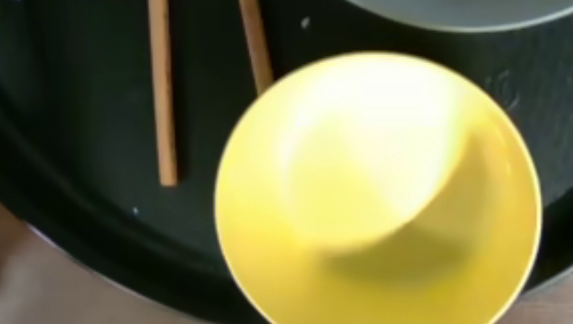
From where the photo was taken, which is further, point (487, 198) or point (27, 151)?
point (27, 151)

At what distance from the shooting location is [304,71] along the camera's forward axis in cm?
22.6

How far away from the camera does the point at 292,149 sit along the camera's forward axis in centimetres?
27.0

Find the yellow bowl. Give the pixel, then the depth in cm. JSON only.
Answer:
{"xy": [378, 204], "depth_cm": 27.9}

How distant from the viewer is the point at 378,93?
0.258m

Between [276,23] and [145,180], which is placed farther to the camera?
[145,180]

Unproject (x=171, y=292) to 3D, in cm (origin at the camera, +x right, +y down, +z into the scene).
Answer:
(-5.2, 6.1, 30.5)

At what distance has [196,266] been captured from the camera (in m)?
0.310

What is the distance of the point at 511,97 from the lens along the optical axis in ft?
0.841

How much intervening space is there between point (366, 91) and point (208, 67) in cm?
7.0

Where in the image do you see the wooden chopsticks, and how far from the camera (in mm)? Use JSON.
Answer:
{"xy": [155, 31], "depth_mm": 279}

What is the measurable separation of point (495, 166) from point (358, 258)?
0.074 meters

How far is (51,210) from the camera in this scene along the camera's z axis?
31.0 centimetres

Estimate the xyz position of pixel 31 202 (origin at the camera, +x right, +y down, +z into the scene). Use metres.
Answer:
(-0.114, 0.019, 0.307)

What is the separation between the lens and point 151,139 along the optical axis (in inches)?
11.78

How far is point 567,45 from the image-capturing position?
246 millimetres

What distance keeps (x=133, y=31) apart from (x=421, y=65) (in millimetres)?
131

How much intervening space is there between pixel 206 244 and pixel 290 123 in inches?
3.26

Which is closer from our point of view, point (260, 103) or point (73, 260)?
point (260, 103)
